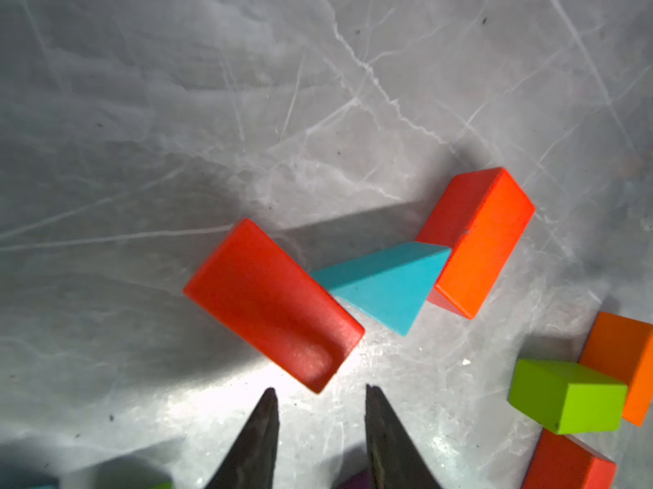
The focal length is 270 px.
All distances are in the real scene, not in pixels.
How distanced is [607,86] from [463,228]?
17.1 cm

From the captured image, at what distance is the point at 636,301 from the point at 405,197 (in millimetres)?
231

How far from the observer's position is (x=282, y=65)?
114 mm

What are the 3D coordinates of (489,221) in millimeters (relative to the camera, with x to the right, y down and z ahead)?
(71, -9, 118)

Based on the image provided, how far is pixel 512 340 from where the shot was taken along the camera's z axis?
173 millimetres

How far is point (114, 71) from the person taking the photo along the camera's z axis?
0.096m

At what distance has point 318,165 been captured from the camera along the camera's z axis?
0.122 m

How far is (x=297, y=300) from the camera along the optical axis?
9.3cm

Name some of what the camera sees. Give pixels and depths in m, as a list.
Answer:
- teal triangle (385, 284): 0.104 m

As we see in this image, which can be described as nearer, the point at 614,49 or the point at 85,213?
the point at 85,213

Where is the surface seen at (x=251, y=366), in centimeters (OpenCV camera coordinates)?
(-3.3, 5.0, 12.1)

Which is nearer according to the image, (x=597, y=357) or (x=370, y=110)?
(x=370, y=110)

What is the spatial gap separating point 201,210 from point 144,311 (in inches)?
1.65

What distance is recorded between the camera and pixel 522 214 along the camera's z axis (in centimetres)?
12.4

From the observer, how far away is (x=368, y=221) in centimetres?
13.2

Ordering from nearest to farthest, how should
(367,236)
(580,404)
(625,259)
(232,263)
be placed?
1. (232,263)
2. (367,236)
3. (580,404)
4. (625,259)

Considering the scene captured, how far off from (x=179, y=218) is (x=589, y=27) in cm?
26.0

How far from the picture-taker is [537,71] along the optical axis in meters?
0.159
